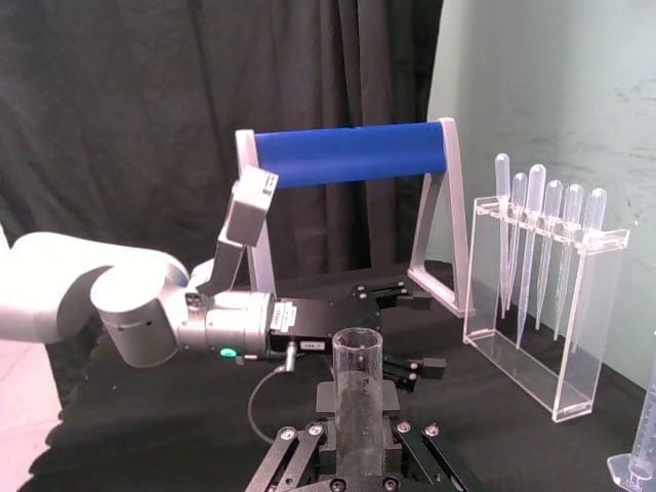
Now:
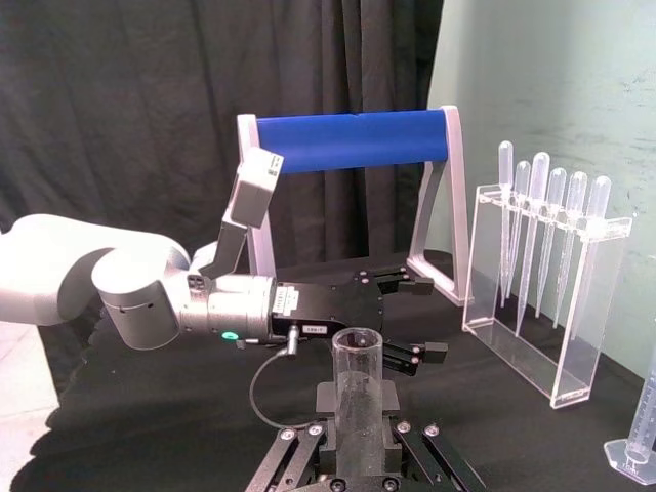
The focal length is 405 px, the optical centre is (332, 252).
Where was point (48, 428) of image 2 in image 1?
[48, 446]
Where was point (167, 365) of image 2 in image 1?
[168, 380]
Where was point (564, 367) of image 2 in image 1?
[565, 379]
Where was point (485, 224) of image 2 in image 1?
[483, 237]
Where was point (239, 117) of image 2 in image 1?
[237, 133]
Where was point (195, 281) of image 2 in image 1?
[192, 299]
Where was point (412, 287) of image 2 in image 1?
[410, 302]
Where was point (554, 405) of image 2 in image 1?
[555, 419]
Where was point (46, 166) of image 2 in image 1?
[51, 181]
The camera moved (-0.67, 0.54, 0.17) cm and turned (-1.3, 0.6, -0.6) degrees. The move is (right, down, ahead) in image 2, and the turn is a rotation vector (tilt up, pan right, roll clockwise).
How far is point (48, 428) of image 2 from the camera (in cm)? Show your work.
Same point in image 1: (48, 446)
Lens distortion: small
With the camera's turn undone = (48, 446) rotated by (1.3, -0.6, 0.6) degrees = (43, 433)
Shift in x = 43 - 48 = -5 px, too small to triangulate
Depth by eye ≈ 39.9 cm
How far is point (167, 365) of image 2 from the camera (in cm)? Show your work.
Same point in image 1: (168, 380)
Lens distortion: small
With the camera's turn undone = (168, 380) rotated by (1.3, -0.6, 0.6) degrees = (163, 369)
Shift in x = 163 - 167 = -4 px, too small to triangulate
Depth by eye ≈ 48.7 cm
